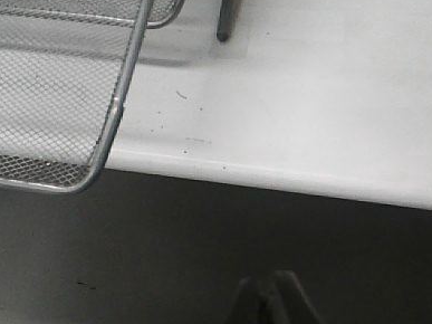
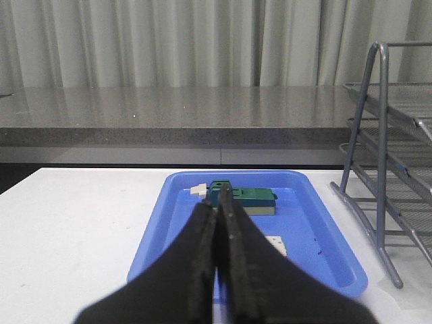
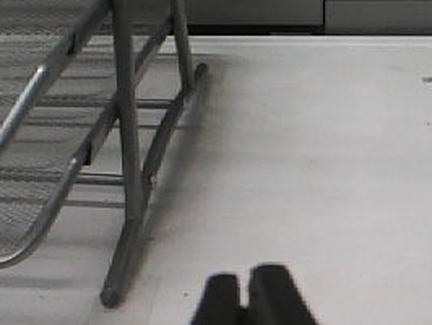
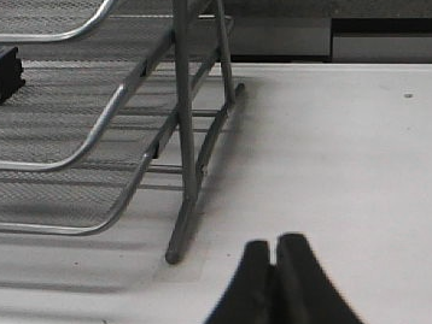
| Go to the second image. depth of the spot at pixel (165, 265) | 77 mm |
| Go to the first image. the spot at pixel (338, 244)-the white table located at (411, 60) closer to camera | the white table located at (411, 60) |
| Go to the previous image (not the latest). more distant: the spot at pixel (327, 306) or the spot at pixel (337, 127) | the spot at pixel (337, 127) |
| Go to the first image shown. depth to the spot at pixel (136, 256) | 1142 mm |
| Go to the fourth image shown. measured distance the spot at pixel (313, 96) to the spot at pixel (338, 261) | 260 mm |
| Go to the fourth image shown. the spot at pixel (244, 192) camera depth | 472 mm |
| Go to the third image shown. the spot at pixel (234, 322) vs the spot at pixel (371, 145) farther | the spot at pixel (371, 145) |
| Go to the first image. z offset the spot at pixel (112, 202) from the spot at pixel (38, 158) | 772 mm |
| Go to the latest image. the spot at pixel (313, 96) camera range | 613 mm |
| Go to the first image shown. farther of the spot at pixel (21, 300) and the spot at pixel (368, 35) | the spot at pixel (21, 300) |
